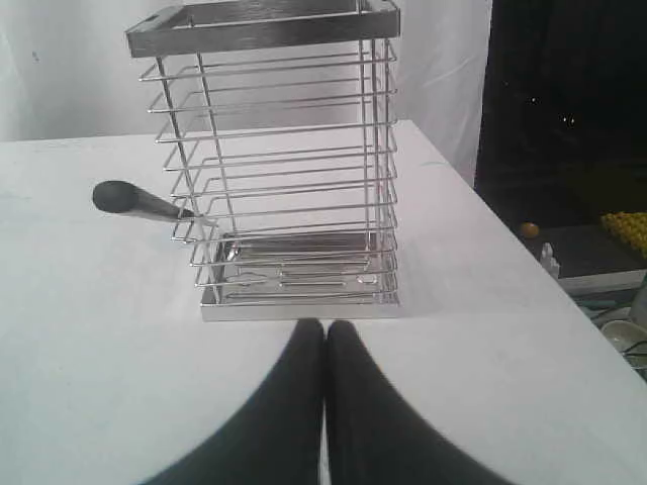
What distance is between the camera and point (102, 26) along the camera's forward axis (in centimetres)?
67.6

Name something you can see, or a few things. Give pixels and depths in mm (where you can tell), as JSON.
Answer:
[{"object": "dark drop-off", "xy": [567, 122]}, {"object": "knife handle", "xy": [131, 200]}, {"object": "holder", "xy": [283, 172], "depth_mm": 610}]

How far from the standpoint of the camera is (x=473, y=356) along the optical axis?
14.26 inches

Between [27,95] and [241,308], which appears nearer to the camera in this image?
[241,308]

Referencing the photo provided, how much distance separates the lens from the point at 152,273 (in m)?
0.451

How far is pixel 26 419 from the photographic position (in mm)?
321

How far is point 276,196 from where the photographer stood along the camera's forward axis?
57.1 cm

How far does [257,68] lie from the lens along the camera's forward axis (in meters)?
0.748

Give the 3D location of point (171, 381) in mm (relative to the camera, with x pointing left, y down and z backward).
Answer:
(104, 112, -347)

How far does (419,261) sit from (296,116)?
0.414 meters

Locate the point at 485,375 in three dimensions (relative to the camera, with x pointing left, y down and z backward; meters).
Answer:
(-0.113, 0.108, -0.348)

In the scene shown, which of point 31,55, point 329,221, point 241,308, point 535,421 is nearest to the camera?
point 535,421

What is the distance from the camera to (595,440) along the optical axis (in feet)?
0.995

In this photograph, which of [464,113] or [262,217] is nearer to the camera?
[262,217]

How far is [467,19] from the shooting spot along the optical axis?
28.63 inches

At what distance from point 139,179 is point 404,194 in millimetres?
322

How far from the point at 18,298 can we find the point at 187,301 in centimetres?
14.3

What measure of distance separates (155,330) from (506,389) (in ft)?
0.854
